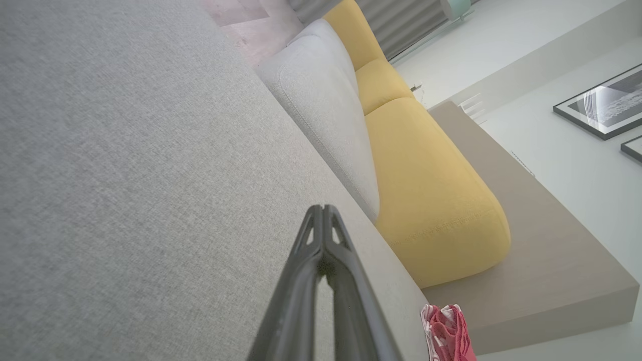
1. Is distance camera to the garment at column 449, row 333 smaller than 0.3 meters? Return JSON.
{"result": false}
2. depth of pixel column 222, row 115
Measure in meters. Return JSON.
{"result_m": 0.255}
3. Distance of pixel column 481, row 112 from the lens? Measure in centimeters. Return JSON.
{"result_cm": 181.7}
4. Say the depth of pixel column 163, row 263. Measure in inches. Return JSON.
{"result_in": 5.8}
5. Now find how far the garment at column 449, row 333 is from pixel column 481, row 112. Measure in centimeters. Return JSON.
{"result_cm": 187.2}
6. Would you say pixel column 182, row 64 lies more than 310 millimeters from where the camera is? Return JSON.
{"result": false}
